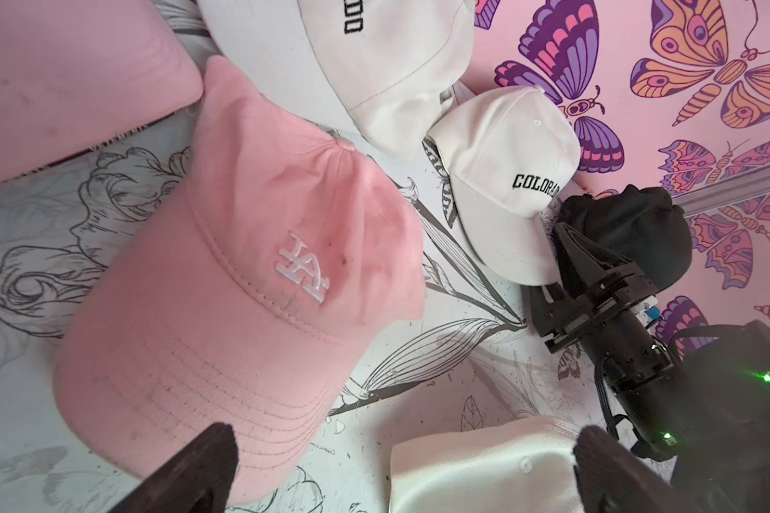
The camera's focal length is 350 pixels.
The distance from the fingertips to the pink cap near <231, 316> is 10.4 cm.
